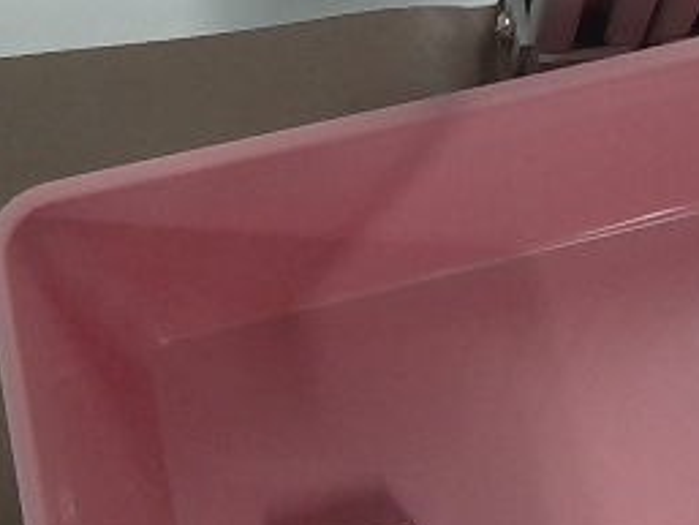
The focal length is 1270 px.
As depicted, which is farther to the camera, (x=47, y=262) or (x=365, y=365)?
(x=365, y=365)

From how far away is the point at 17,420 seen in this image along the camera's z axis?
235 millimetres

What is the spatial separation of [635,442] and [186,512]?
11.7cm

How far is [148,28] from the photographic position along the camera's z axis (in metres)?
0.487

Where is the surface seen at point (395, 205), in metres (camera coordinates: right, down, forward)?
(0.011, -0.013, 0.290)

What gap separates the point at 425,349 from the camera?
33.8cm

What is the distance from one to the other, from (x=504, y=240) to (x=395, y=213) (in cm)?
4.6

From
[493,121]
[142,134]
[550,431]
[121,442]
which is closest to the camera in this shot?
[493,121]

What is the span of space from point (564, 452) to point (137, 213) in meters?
0.133

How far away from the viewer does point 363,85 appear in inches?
14.20

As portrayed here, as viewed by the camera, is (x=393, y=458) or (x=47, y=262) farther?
(x=393, y=458)

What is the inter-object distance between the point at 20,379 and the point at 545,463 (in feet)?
0.481

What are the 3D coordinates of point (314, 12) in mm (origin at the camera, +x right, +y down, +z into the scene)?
(-14, -97, 486)

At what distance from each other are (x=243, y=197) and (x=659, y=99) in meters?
0.091

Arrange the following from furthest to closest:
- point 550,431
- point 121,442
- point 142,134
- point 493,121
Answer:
1. point 142,134
2. point 550,431
3. point 121,442
4. point 493,121

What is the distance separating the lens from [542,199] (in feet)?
1.014

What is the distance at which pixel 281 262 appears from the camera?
0.307 meters

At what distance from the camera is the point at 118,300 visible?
301 mm

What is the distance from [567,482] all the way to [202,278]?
0.107m

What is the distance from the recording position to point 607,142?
28.5cm

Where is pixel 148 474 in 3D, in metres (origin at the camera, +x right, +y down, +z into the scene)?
(-0.048, 0.051, 0.313)

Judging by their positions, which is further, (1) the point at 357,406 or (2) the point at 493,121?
(1) the point at 357,406

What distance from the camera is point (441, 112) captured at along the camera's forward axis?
0.826 feet
